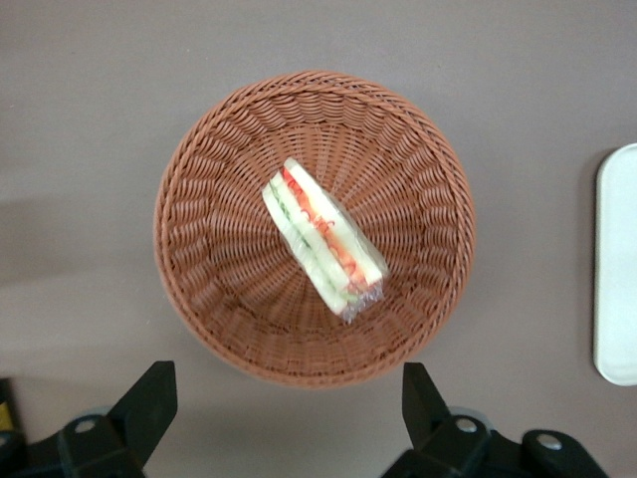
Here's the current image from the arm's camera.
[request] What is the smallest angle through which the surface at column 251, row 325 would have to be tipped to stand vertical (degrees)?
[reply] 35
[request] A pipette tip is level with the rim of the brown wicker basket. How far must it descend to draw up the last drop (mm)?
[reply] 45
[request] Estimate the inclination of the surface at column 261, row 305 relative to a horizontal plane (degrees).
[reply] 6
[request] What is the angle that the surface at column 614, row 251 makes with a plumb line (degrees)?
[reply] 83
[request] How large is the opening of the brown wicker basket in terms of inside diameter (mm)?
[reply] 273
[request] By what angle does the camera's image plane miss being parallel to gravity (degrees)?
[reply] 79
